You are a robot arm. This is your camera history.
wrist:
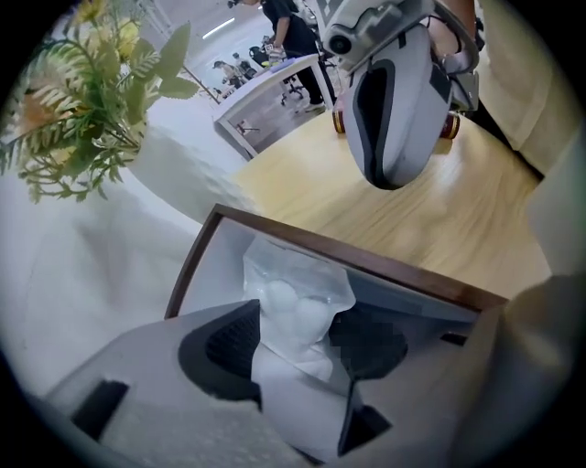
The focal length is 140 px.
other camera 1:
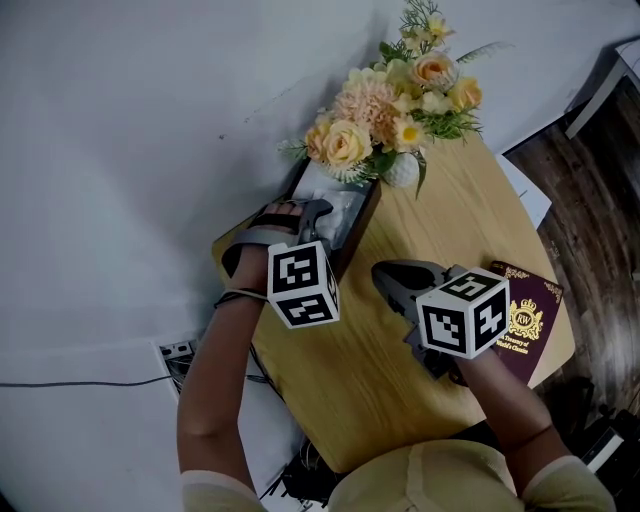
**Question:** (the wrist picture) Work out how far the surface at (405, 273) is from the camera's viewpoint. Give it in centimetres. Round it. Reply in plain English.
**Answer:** It's about 4 centimetres away.

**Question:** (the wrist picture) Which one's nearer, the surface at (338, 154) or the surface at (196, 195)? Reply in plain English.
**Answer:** Should be the surface at (196, 195).

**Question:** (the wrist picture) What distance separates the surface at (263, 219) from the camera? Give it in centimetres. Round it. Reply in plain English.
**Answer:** Roughly 8 centimetres.

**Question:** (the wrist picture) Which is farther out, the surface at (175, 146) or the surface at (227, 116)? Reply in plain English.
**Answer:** The surface at (227, 116) is the farther one.

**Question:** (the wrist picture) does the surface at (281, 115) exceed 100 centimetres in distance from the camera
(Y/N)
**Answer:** Y

